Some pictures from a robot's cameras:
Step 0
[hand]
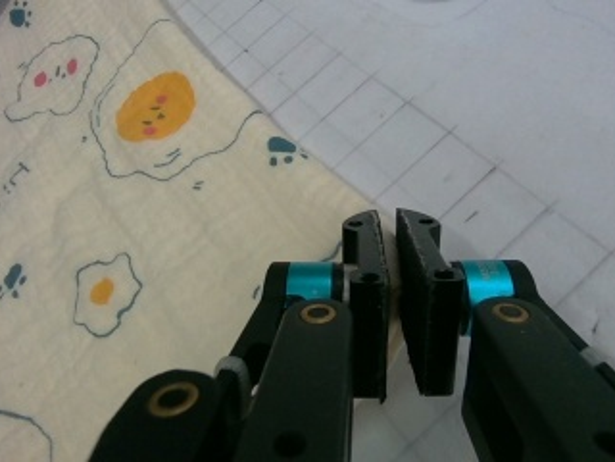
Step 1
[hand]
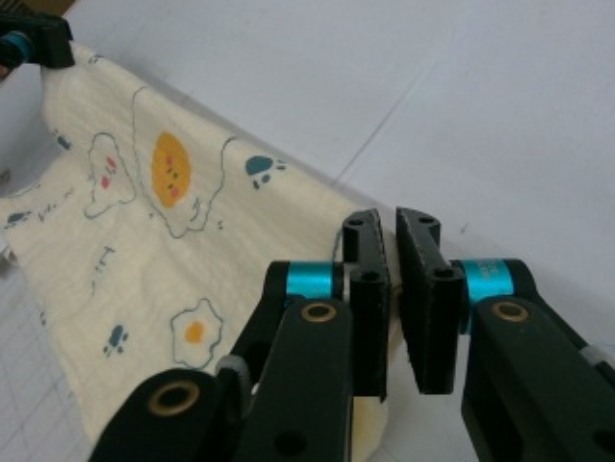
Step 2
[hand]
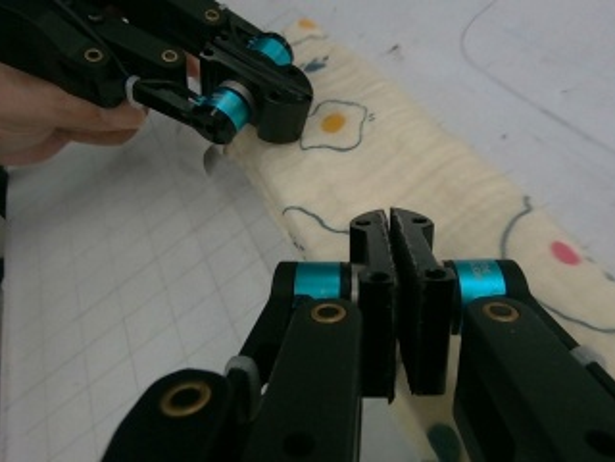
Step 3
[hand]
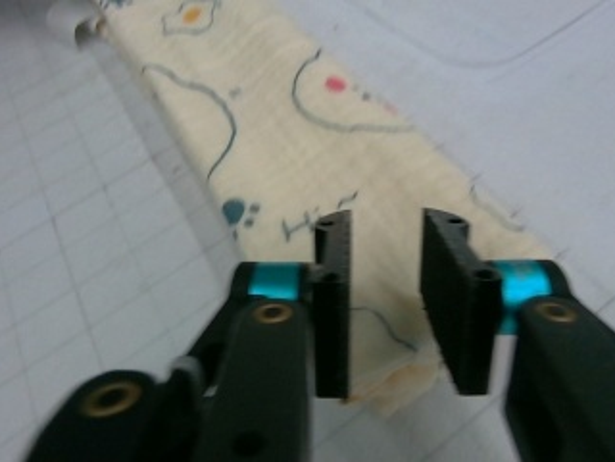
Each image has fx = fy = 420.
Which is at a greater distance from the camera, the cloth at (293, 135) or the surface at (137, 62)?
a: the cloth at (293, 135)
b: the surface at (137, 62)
b
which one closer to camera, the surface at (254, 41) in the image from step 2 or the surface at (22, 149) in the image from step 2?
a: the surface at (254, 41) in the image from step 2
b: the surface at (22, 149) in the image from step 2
a
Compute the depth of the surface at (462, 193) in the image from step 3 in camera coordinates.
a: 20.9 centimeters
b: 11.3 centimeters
b
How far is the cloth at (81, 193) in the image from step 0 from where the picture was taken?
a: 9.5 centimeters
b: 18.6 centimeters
b
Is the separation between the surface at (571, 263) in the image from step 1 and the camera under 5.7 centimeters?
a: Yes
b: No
b
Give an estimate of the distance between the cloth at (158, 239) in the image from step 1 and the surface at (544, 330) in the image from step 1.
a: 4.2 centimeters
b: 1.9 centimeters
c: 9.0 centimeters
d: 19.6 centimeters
d
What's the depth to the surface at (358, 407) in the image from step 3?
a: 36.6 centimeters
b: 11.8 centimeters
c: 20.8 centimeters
b
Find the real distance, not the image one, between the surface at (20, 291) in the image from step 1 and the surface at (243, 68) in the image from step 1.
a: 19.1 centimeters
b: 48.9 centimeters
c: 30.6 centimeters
a
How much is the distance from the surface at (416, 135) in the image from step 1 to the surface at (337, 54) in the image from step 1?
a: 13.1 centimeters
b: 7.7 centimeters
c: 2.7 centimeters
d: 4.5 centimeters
b
